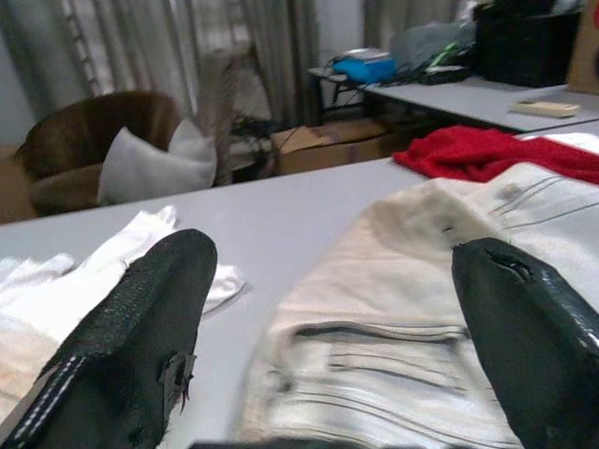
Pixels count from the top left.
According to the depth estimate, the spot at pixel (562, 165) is 0.459 meters from the camera.
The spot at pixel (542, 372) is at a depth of 0.068 meters.
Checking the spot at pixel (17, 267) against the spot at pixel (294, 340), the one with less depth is the spot at pixel (294, 340).
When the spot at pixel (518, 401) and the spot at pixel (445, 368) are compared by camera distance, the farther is the spot at pixel (445, 368).
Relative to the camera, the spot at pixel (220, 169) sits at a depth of 1.134 meters.
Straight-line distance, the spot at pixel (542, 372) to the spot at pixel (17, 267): 0.475 meters.
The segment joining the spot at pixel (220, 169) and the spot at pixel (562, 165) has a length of 0.883 meters.
